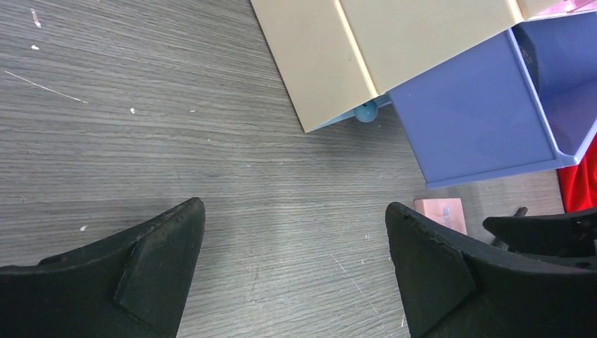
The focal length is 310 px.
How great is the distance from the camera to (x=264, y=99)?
0.239m

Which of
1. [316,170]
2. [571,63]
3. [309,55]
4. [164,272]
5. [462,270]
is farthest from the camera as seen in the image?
[571,63]

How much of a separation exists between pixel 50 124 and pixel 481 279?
20.3 cm

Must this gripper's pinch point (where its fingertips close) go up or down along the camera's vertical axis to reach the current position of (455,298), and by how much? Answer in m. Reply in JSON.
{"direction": "down", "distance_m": 0.018}

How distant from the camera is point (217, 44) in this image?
0.226m

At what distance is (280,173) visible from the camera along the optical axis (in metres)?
0.234

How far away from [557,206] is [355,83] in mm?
567

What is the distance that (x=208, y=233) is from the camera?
19.5 centimetres

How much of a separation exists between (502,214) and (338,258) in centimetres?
30.6

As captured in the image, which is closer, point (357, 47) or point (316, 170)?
point (357, 47)

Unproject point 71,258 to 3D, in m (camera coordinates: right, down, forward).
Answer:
(-0.057, 0.022, 0.076)

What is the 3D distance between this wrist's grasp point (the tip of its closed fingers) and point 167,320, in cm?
7.0

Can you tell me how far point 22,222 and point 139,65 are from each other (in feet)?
0.352

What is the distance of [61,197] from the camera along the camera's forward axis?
6.16 inches

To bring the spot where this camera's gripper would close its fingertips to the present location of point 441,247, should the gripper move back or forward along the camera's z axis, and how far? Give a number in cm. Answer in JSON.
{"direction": "back", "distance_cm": 5.8}

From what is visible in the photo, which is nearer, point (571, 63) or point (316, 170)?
point (316, 170)

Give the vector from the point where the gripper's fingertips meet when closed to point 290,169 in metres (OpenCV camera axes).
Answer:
(-0.004, -0.019, 0.090)

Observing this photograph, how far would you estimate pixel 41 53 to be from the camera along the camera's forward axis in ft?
0.538

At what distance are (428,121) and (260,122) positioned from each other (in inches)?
4.71

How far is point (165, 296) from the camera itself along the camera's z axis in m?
0.105

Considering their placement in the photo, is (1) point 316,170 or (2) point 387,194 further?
(2) point 387,194

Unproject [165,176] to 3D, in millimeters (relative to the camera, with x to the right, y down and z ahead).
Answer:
(-82, 3, 187)

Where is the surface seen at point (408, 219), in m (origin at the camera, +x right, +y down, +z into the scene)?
(0.043, 0.019, 0.119)

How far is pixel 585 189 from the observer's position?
1.815 feet

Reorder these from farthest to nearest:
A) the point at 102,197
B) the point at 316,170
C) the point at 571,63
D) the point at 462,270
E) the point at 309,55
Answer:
the point at 571,63 > the point at 316,170 > the point at 309,55 > the point at 102,197 > the point at 462,270

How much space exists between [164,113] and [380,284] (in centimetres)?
22.2

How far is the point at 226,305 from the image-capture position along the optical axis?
19.1cm
